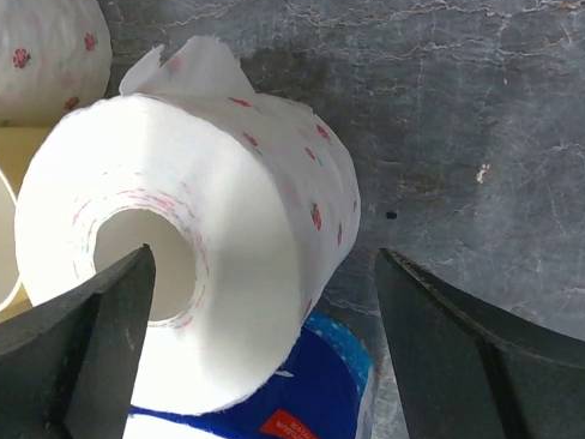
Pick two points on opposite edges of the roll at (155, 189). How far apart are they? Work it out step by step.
Real span ≈ 9.7 cm
Opposite edges: (78, 112), (298, 332)
Span in the image = √((298 − 78)² + (332 − 112)²) = 311 px
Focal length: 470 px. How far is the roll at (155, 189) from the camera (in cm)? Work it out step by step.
Distance = focal length × real span ÷ span in the image = 470 × 9.7 ÷ 311 = 14.7 cm
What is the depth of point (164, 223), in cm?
14.9
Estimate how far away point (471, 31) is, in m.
0.211
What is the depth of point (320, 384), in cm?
20.2
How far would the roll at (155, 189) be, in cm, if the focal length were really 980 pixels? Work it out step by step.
Distance = focal length × real span ÷ span in the image = 980 × 9.7 ÷ 311 = 30.6 cm
